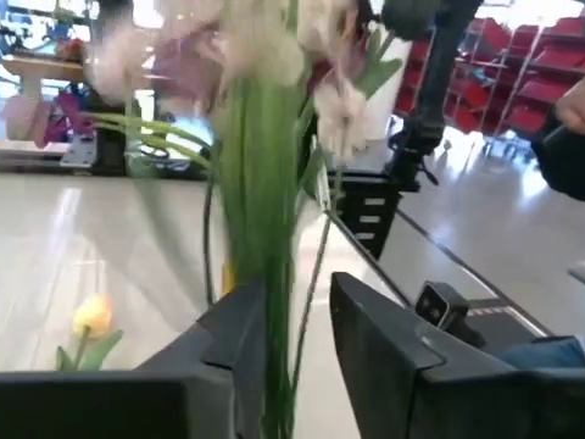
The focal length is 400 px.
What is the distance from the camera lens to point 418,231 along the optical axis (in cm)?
291.9

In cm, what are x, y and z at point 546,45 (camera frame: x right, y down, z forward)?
(270.0, -185.6, 441.6)

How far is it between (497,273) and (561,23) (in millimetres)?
3382

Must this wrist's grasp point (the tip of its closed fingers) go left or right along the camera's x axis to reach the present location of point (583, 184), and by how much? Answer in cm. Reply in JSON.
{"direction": "right", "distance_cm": 48.7}

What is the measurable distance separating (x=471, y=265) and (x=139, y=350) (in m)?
2.46

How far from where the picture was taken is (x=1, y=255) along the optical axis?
1.417ft

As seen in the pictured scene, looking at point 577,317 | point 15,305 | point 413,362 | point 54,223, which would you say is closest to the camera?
point 413,362

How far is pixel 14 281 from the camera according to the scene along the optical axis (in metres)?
0.40

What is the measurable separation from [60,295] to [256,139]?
37.9 centimetres

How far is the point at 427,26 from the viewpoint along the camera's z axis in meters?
0.27

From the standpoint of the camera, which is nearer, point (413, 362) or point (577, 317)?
point (413, 362)

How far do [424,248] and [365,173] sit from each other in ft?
6.39

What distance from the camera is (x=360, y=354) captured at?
0.08 meters

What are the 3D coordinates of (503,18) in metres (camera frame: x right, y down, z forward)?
(2.294, -2.190, 4.480)

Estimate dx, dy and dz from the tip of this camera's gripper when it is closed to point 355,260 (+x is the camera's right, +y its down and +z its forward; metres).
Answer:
(0.090, 0.040, 0.483)

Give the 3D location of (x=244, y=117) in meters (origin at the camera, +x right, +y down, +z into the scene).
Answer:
(-0.014, -0.028, 0.110)

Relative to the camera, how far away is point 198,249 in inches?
21.09

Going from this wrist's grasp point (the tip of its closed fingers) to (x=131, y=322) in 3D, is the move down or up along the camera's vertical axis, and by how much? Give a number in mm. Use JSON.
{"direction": "down", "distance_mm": 82}

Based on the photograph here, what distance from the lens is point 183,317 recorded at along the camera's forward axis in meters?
0.40

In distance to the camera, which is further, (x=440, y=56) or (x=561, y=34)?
(x=561, y=34)

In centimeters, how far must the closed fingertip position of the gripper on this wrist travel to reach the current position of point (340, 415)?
27.1

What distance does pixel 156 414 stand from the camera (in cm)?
3.5

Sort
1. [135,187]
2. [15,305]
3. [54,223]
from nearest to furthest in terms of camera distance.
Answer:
1. [15,305]
2. [54,223]
3. [135,187]

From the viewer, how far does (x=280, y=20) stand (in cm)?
10.6

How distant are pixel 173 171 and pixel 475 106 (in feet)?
16.07

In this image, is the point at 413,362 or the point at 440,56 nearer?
the point at 413,362
